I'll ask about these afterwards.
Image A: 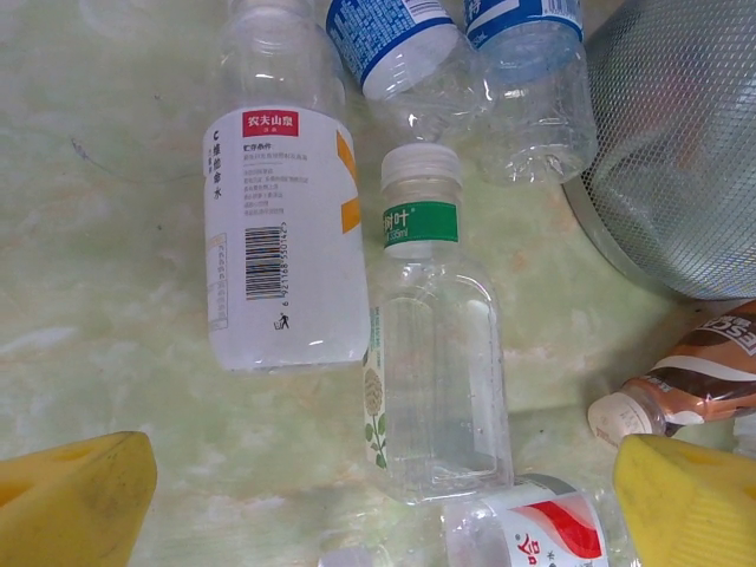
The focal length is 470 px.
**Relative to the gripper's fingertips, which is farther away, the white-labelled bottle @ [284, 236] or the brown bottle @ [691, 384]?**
brown bottle

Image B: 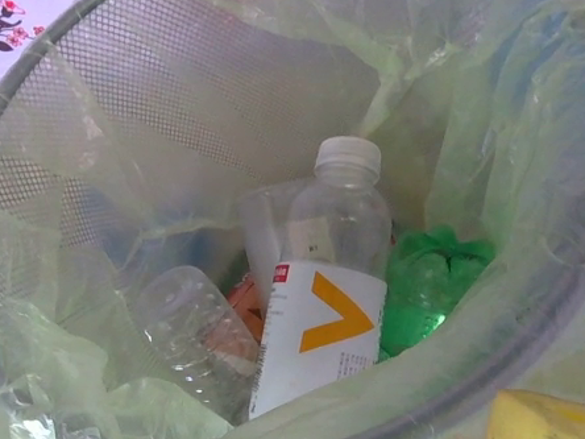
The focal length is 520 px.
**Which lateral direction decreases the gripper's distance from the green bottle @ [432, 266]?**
right

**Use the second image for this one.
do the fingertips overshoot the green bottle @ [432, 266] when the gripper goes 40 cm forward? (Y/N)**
Y

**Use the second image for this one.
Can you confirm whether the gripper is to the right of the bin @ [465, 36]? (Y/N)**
N

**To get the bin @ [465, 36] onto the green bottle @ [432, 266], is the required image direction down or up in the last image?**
down

